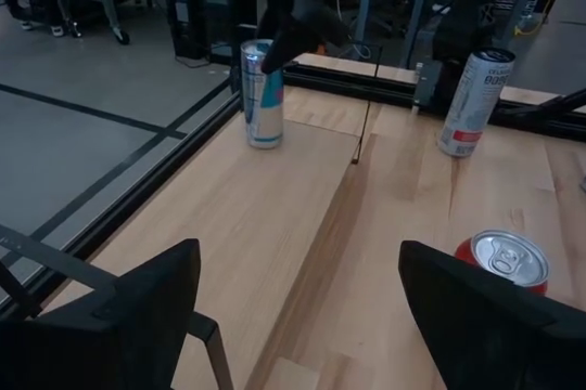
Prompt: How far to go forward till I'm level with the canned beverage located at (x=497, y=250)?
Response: 0.144 m.

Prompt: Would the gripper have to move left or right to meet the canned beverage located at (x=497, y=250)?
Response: Right.

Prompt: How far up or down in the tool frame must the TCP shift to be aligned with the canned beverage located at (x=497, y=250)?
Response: Down 0.075 m.

